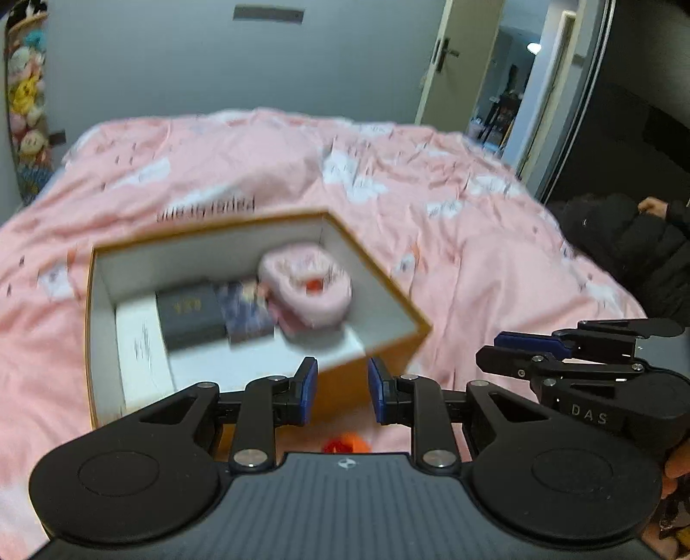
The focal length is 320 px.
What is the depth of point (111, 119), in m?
1.329
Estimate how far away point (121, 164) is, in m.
0.557
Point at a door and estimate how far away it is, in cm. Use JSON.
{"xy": [448, 64], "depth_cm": 164.2}
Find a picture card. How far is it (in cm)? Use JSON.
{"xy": [248, 310], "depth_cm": 36.7}
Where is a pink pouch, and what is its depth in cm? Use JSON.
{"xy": [311, 306], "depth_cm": 35.0}
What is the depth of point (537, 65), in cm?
223.9
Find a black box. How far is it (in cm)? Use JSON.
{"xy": [189, 314], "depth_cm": 32.9}
